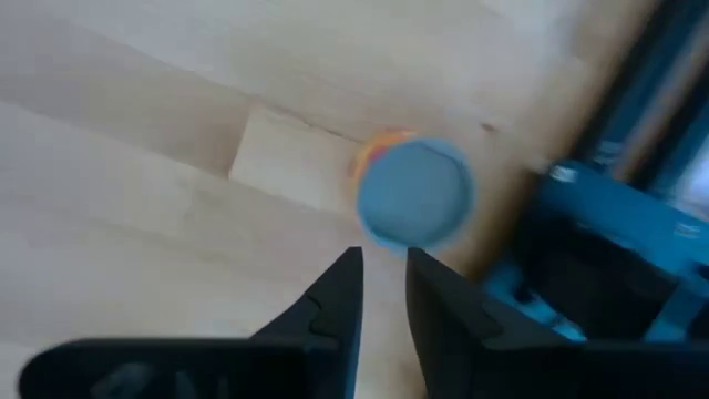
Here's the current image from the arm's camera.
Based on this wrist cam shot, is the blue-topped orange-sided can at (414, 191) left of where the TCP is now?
No.

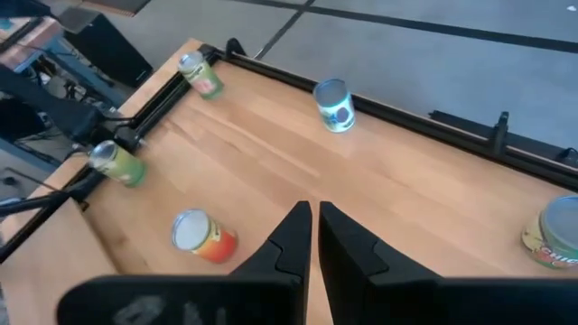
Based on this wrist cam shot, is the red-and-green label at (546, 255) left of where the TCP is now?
No.

